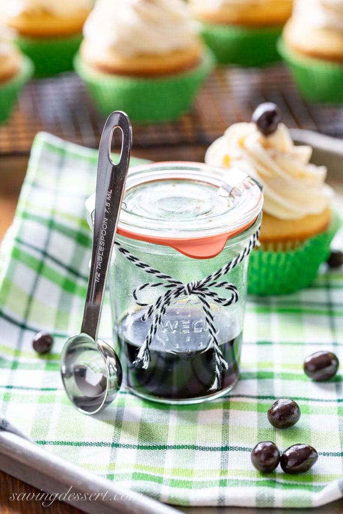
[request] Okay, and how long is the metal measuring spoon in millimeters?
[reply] 113
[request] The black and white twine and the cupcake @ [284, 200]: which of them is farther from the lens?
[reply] cupcake
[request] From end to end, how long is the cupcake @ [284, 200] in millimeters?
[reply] 84
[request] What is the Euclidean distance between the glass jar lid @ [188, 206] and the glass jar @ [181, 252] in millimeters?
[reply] 29
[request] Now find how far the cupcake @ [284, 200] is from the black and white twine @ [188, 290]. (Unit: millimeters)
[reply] 104
